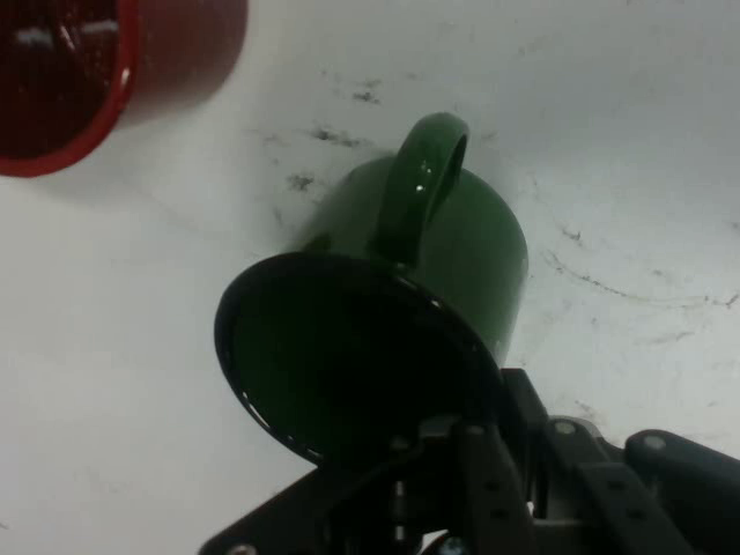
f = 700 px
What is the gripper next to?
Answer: A green mug
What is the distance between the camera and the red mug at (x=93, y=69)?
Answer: approx. 281 mm
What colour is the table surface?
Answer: White, with dark scuffs
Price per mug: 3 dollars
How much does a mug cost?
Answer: 3 dollars
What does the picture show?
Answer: A black robot gripper reaches toward a green mug lying on a scuffed white surface, with part of a red mug or cup at the upper left.
